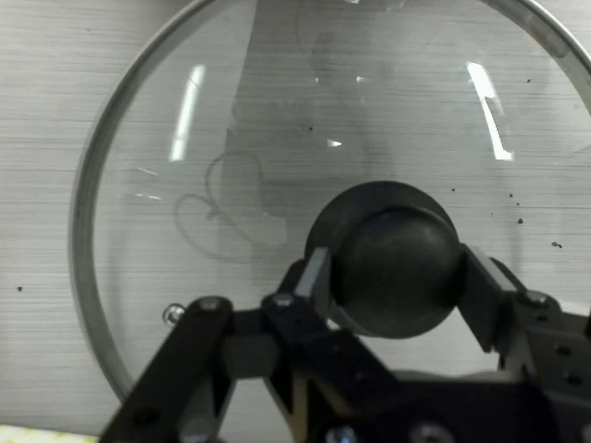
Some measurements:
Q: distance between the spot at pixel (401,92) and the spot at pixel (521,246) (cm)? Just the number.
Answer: 12.4
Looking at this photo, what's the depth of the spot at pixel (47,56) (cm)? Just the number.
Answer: 26.1
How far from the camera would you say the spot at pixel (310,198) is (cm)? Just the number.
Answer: 27.6
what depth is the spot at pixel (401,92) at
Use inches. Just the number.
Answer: 10.5
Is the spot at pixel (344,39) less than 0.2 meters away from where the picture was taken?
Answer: no
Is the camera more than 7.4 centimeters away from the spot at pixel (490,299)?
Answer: yes
